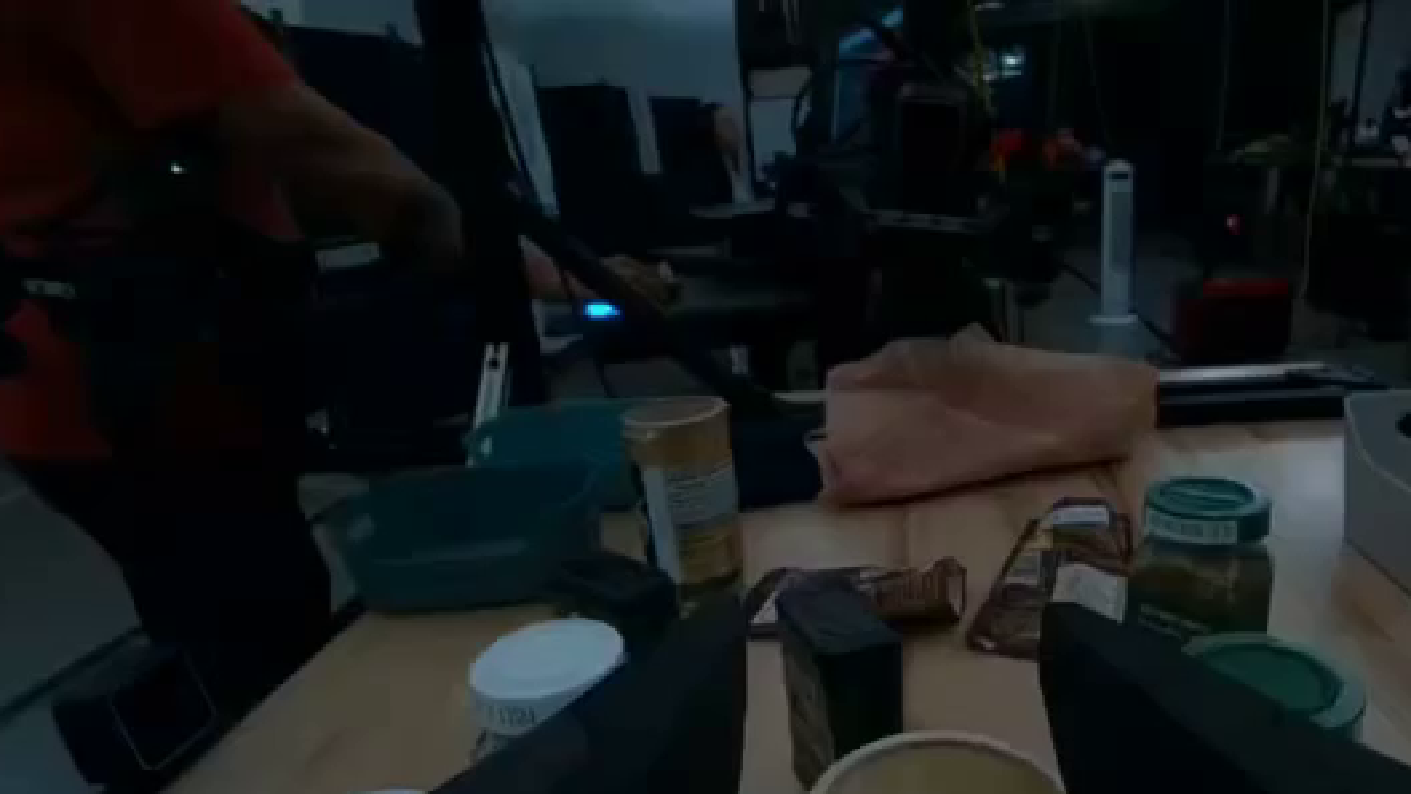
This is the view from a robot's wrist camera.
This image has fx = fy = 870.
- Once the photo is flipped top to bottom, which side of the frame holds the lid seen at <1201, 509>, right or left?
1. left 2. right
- 2
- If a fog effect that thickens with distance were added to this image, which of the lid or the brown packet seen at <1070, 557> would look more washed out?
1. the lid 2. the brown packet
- 2
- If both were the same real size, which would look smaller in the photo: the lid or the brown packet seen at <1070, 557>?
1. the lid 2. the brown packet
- 2
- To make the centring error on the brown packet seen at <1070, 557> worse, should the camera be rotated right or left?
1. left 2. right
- 1
